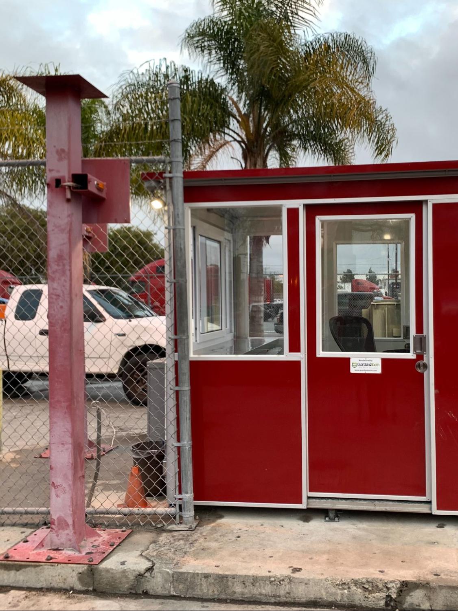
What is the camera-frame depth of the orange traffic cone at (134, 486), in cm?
482.0
